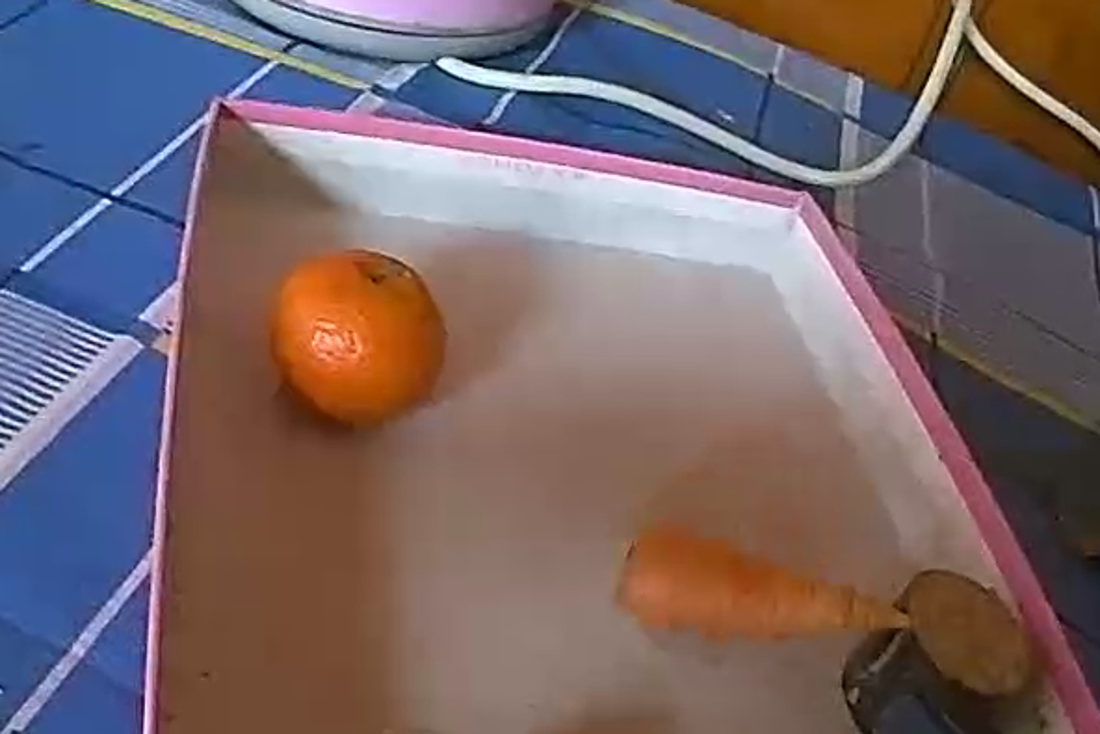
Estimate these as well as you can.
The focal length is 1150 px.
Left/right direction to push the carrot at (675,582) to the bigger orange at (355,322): left.
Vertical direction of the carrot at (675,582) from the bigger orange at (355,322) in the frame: down
